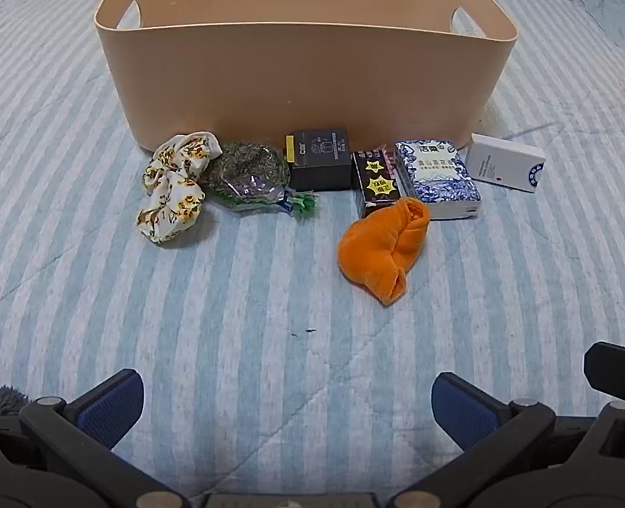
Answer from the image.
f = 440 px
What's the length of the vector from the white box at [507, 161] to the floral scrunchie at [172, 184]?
~9.1 in
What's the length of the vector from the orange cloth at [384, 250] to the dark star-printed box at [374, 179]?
~2.2 in
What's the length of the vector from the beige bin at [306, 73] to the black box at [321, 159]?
~2.2 in
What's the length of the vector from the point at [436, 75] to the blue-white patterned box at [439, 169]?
~2.5 in
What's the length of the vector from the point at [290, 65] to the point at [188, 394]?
~7.7 in
